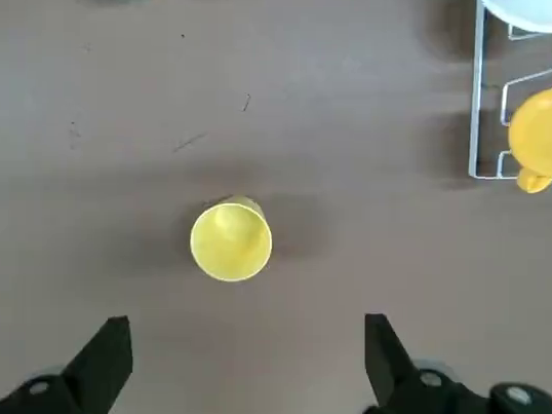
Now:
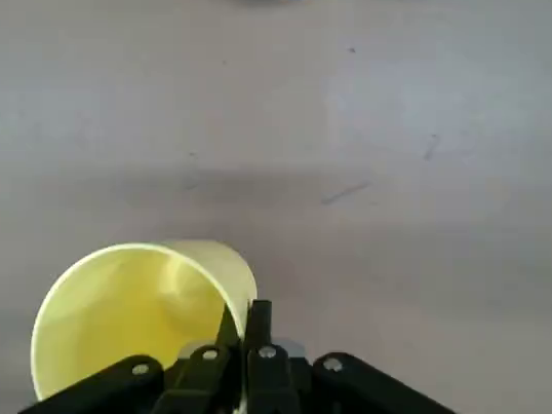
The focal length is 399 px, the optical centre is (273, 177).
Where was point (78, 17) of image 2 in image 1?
out of view
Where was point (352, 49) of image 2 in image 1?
[183, 35]
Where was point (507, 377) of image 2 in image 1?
[314, 259]
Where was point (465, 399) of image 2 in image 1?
[289, 278]
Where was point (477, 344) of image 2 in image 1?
[293, 239]
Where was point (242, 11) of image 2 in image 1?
[98, 9]
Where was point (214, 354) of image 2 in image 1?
on the gripper
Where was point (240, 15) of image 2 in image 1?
[97, 13]
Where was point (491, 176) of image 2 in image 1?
[288, 120]
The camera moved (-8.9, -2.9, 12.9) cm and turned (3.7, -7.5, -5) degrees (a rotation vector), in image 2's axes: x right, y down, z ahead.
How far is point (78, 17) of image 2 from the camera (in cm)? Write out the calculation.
Match in image 1: out of view, so can't triangulate
Depth by eye ~ 34.3 cm
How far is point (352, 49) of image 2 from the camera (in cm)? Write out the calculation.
Match in image 1: (183, 35)
Lens distortion: small
Without the rotation = (183, 35) rotated by (-3.7, 7.5, 5) degrees = (249, 61)
Disparity in x = 249 - 352 = -103 px
Pixels from centre = 249 - 273 = -24 px
Depth = (focal length * move right - pixels from centre * move ahead) / disparity = (399 * (-8.9) - (-24) * 12.9) / (-103) = (-3551.1 - (-309.6)) / (-103) = -3241.5 / (-103) = 31.5 cm
